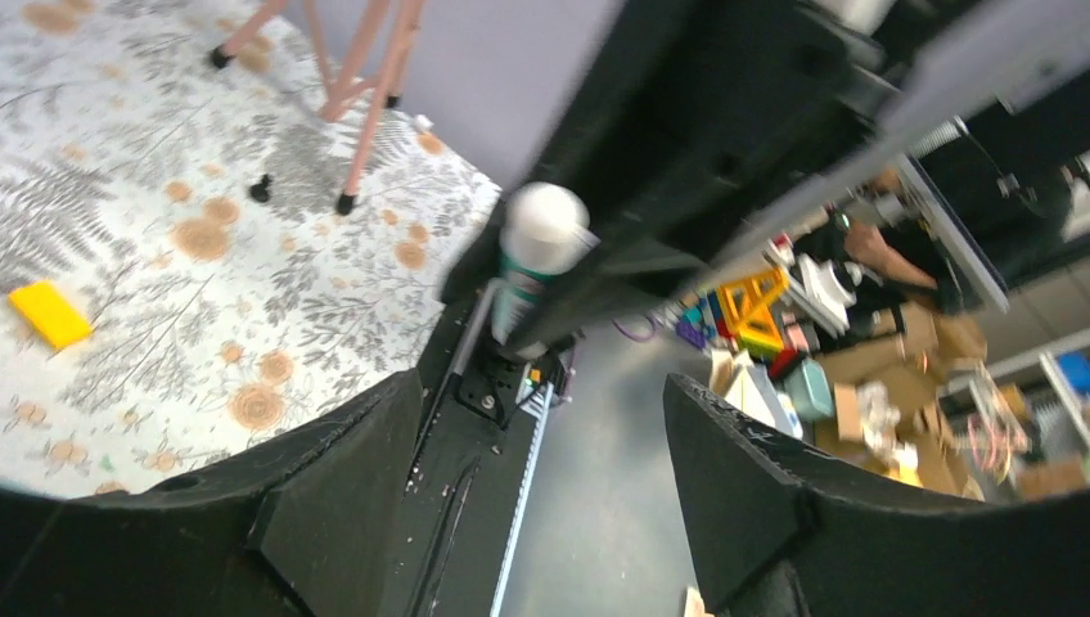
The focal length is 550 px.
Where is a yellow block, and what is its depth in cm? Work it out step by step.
Pixel: (62, 327)
Edge pixels: (24, 287), (76, 341)
Size in the image = √((76 − 24)² + (341 − 287)²) = 75 px
True size ≈ 5.2 cm
Depth = focal length × true size ÷ size in the image = 550 × 5.2 ÷ 75 = 38.1 cm
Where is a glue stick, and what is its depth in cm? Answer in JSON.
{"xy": [546, 238], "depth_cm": 14.0}
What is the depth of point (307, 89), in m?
0.696
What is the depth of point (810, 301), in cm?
137.9
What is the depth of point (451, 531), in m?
0.523
